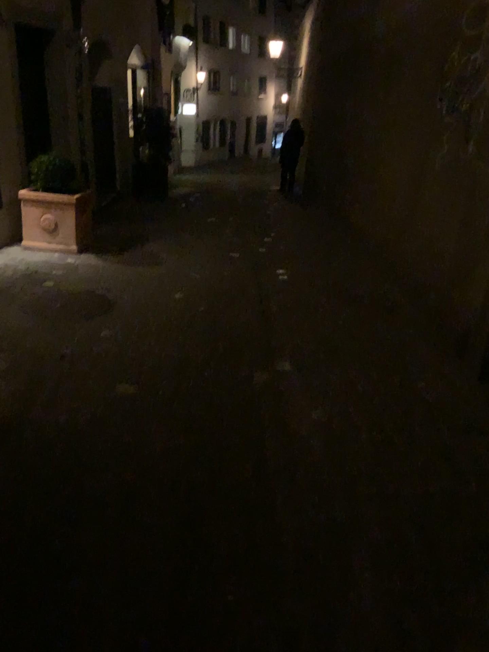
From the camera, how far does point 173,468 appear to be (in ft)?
7.21

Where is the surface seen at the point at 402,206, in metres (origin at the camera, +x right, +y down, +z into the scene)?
(1.34, -0.95, 4.57)

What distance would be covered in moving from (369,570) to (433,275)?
7.77 feet

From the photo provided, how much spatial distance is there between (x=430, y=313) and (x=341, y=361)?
840 mm

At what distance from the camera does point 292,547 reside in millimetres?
1842

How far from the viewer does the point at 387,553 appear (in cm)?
184

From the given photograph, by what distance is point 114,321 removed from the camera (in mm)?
3701

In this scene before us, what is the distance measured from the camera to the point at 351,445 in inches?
95.4

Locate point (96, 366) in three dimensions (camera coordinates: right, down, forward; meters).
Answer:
(-0.82, 0.27, 3.02)

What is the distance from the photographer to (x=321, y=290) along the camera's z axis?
4539mm

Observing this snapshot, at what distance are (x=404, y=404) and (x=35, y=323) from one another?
2.40 meters

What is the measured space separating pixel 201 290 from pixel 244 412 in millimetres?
1946

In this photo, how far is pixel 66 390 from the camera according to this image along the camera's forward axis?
276 cm

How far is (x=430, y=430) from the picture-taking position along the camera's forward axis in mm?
2543

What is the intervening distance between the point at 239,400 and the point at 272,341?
2.64ft

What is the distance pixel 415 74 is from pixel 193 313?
2.64 m

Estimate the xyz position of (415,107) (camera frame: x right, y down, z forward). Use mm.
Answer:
(1378, -1701, 4348)

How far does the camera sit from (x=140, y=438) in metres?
2.39
